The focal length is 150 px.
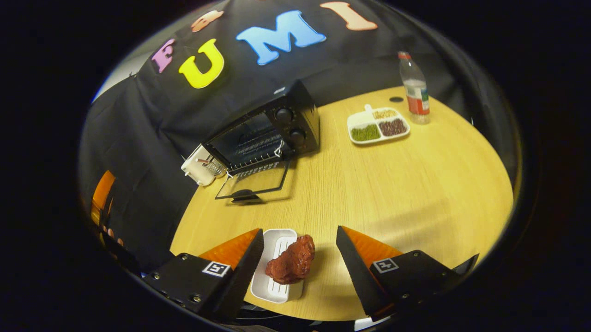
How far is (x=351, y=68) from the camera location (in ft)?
1.470

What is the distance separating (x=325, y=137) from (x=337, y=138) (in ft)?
0.143

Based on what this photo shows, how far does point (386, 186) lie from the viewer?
216 millimetres

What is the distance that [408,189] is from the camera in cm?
18.8

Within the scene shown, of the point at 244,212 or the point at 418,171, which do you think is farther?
the point at 244,212

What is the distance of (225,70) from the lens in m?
0.517

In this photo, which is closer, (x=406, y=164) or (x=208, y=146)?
(x=406, y=164)

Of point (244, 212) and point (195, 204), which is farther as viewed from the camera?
point (195, 204)

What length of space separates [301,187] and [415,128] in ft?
1.059

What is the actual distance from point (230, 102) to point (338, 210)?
0.770 m

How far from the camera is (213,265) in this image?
6.1 centimetres

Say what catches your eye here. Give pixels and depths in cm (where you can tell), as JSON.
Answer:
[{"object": "white ridged dish", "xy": [270, 284]}, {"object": "food", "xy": [292, 265], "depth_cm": 14.4}]

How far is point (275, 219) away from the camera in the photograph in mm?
286

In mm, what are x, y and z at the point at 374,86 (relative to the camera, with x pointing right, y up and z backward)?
(334, 402, -480)

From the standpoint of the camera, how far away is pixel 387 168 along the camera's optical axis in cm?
23.9

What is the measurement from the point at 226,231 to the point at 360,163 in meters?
0.379

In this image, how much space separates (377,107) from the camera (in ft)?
1.307

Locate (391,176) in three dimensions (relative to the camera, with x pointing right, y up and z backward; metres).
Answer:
(0.167, -0.014, -0.224)
